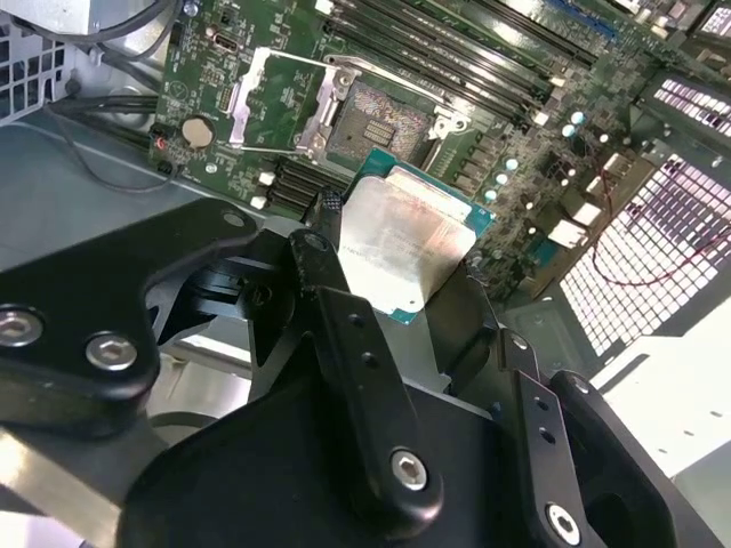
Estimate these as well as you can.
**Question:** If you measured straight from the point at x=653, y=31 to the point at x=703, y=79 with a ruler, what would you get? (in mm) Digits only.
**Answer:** 50

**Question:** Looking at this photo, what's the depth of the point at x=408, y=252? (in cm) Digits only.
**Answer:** 14.5

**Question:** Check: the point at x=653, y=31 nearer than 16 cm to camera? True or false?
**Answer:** false

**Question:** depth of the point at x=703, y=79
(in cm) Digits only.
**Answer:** 23.5

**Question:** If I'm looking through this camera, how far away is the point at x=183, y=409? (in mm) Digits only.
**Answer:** 381

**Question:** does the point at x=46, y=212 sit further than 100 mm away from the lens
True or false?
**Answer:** true

